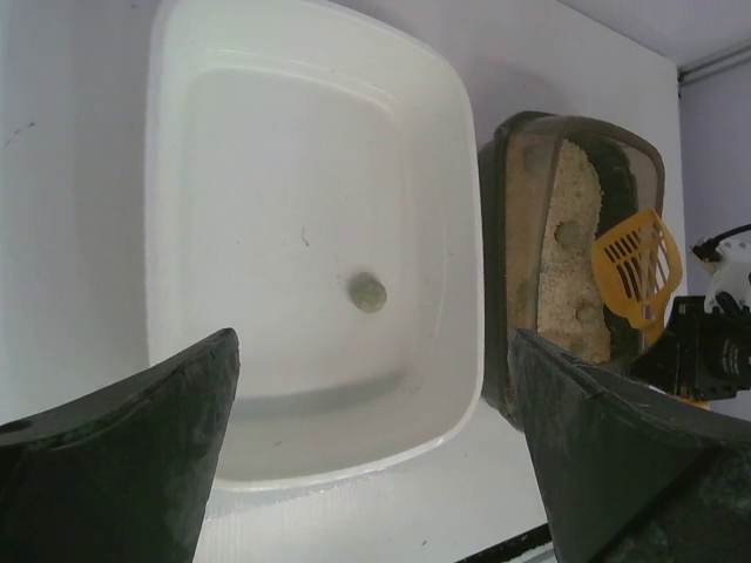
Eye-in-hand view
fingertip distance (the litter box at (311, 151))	12.2 inches
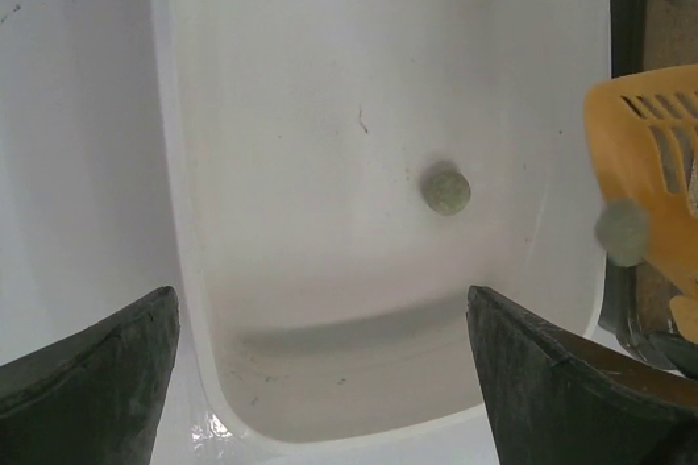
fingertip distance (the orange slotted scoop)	7.3 inches
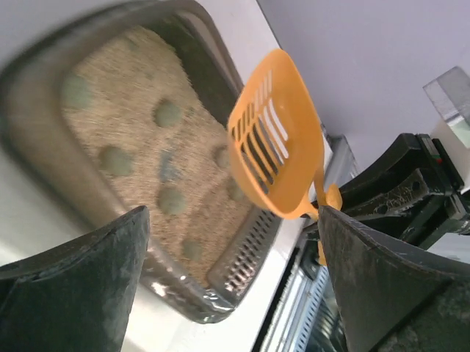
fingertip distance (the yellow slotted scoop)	4.5 inches
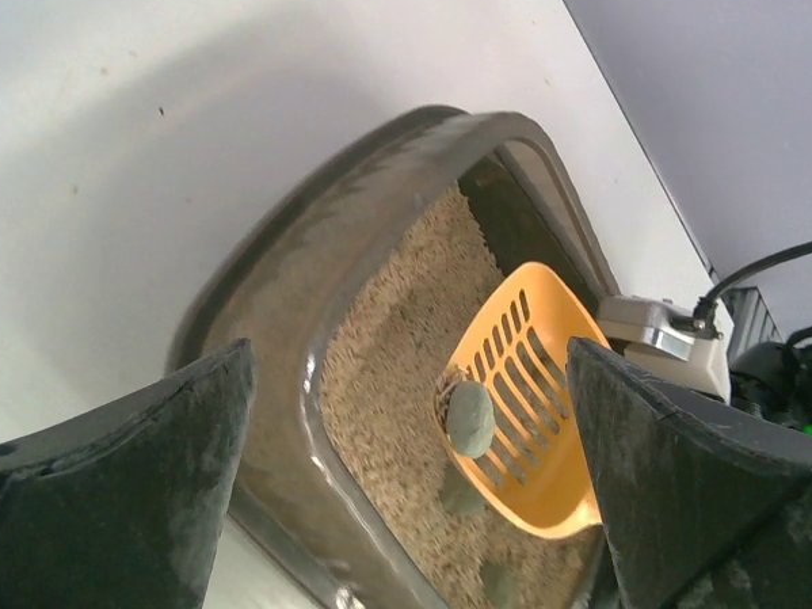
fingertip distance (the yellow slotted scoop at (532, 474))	5.4 inches
